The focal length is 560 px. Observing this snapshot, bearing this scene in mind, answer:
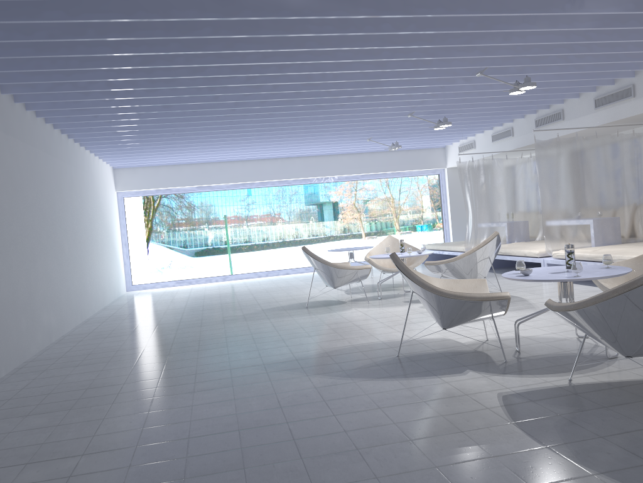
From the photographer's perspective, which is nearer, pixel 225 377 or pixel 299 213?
pixel 225 377

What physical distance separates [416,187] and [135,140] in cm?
773

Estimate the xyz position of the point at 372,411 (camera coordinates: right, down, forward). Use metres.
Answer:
(0.27, 0.90, 2.94)

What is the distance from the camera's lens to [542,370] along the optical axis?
340 centimetres

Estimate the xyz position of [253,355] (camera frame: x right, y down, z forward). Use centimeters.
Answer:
(-55, 92, 449)

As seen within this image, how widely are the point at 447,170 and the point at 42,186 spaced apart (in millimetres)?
8597

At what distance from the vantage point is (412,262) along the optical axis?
8.10m

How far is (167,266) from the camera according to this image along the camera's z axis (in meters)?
12.9

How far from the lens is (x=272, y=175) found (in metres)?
11.6

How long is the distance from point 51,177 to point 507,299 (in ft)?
17.7

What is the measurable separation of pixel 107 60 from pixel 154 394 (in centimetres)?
277

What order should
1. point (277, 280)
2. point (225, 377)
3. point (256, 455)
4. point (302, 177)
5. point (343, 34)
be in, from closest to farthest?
point (256, 455)
point (225, 377)
point (343, 34)
point (277, 280)
point (302, 177)

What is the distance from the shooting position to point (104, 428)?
9.99 ft

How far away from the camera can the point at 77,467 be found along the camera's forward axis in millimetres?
2543

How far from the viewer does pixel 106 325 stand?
6853mm

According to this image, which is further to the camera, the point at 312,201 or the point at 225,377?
the point at 312,201

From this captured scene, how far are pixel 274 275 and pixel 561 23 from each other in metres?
8.12

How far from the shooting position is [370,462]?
7.63ft

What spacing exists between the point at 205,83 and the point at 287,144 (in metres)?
4.44

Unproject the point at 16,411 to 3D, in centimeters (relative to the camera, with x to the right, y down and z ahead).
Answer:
(-193, 107, 352)

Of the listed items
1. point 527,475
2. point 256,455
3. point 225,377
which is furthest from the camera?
point 225,377

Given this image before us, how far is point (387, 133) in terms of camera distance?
31.2 ft

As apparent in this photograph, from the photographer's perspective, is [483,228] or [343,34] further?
[483,228]
